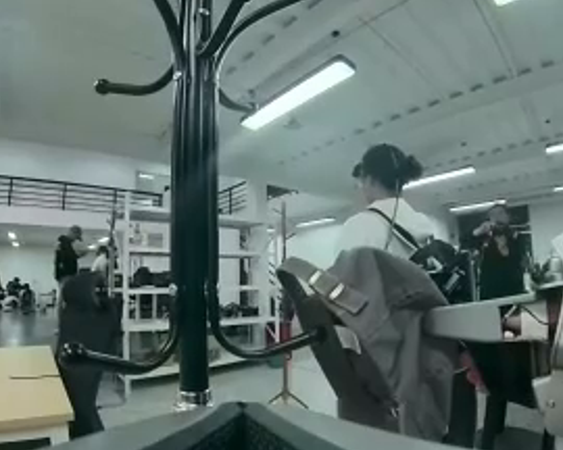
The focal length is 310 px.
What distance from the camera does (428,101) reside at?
3.19 m

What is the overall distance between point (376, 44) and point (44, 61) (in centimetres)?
264.5

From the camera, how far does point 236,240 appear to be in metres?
4.38

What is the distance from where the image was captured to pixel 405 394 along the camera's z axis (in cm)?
23.5

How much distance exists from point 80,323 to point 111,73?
7.236ft

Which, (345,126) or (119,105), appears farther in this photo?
(345,126)

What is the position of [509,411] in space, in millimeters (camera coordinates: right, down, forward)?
(1774, 1355, 1911)

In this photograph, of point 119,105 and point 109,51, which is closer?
point 109,51

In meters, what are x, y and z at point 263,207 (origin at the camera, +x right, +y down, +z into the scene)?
(-0.251, -0.259, 4.524)

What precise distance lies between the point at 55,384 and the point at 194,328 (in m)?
0.93

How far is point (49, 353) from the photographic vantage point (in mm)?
1148

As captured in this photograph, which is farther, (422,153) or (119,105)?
(422,153)

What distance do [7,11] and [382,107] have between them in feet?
11.28

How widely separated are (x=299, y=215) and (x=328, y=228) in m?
0.49

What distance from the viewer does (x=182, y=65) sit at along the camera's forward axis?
0.33 metres

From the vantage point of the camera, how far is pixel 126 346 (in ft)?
8.13

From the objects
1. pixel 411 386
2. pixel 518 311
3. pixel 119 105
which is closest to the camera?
pixel 518 311

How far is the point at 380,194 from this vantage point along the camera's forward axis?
114.9 centimetres

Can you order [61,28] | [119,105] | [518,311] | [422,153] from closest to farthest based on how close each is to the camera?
[518,311] < [61,28] < [119,105] < [422,153]

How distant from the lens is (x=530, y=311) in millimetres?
193

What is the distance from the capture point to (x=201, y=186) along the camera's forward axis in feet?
1.04

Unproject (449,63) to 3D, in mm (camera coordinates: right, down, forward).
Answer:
(1502, -1440, 2547)

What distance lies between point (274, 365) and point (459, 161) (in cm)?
423.7
